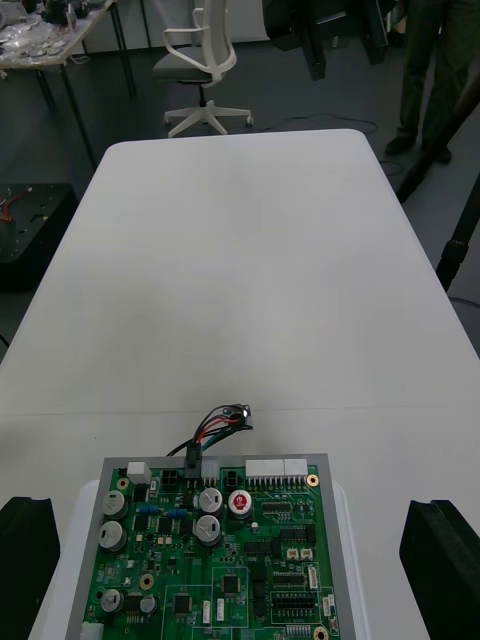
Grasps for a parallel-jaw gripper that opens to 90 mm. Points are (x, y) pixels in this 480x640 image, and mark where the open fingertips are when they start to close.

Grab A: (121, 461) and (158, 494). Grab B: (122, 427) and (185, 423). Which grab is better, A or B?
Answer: A

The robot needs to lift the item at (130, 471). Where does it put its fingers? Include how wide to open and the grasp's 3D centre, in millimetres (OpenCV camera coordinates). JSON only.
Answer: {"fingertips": [[134, 502], [146, 450]], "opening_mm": 42, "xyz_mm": [-77, 127, 322]}

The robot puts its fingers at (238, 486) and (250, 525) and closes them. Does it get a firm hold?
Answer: Yes

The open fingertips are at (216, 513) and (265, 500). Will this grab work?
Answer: No

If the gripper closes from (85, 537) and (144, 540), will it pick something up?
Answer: Yes

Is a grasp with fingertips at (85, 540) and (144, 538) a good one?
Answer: Yes

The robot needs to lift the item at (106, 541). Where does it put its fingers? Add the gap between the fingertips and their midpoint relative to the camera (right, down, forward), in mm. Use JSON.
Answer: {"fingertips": [[73, 537], [156, 540]], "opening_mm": 65, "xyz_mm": [-90, 164, 294]}

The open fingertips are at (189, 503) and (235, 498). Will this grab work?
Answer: No

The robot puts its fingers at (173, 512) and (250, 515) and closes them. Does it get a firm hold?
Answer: No

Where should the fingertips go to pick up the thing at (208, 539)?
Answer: [[194, 565], [224, 475]]

